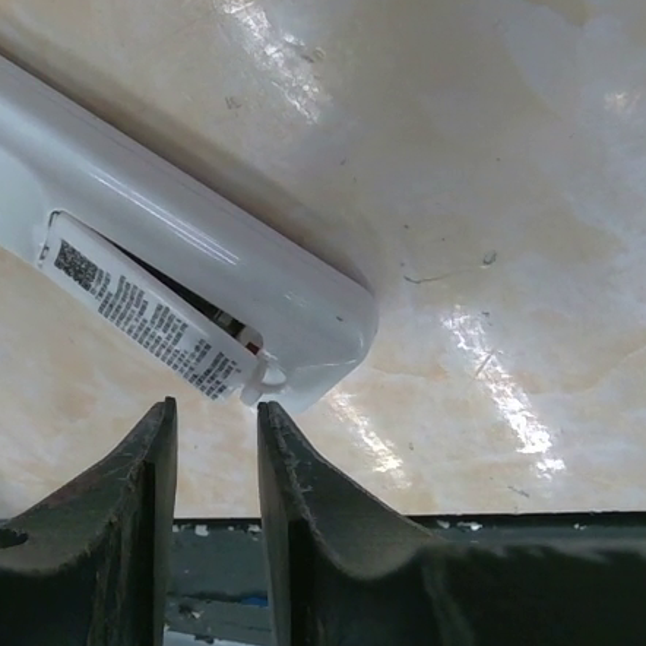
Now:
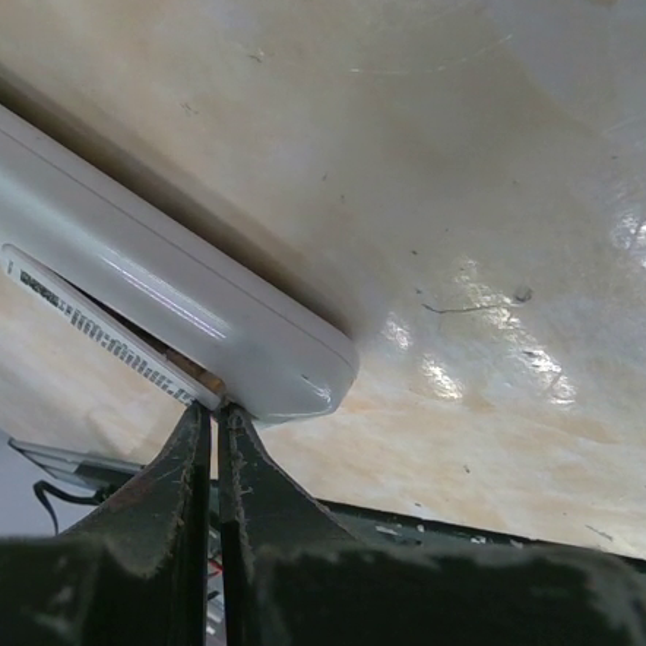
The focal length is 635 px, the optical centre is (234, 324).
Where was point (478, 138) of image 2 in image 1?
[477, 125]
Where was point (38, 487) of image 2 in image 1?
out of view
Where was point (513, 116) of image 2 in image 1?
[506, 107]
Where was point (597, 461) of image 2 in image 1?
[526, 413]
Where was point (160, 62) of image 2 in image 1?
[218, 60]
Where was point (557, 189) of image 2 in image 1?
[529, 164]
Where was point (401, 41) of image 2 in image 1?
[432, 48]
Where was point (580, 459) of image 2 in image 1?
[513, 414]
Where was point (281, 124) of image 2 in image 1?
[316, 116]
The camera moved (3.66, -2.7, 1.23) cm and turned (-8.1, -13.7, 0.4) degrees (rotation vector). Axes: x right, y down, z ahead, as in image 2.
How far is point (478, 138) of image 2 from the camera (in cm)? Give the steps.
In image 1: (477, 125)
Lens distortion: small
With the camera's turn undone = (477, 125) rotated by (8.1, 13.7, -0.4) degrees = (694, -19)
Disparity in x = 694 - 478 = 216 px
Pixels from centre = 694 - 234 = 460 px
Depth = (focal length * move right - pixels from centre * move ahead) / disparity = (635 * 3.66 - 460 * 1.23) / 216 = (2324.1 - 565.8) / 216 = 1758.3 / 216 = 8.1 cm
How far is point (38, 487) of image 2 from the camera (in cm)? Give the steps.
In image 1: out of view, so can't triangulate
Depth by eye ≈ 68.5 cm
